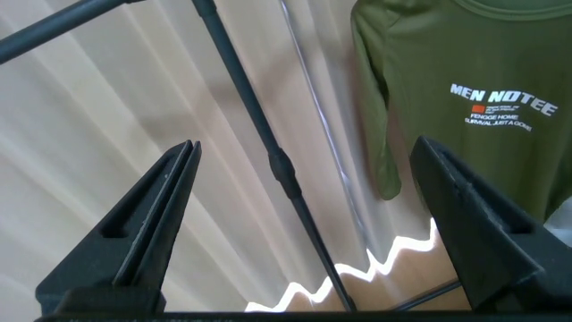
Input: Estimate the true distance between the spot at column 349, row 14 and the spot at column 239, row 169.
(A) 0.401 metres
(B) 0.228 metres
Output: (A)
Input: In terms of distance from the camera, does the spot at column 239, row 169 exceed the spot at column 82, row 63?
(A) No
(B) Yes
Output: (B)
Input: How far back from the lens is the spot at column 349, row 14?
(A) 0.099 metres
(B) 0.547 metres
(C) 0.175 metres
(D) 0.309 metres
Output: (B)
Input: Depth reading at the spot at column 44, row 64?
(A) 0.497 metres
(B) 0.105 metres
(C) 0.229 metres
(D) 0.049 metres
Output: (A)
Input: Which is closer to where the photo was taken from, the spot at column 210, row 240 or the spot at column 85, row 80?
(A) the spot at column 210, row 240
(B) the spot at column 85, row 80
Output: (B)
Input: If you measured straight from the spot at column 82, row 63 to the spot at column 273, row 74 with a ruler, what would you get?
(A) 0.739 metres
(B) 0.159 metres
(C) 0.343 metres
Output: (C)
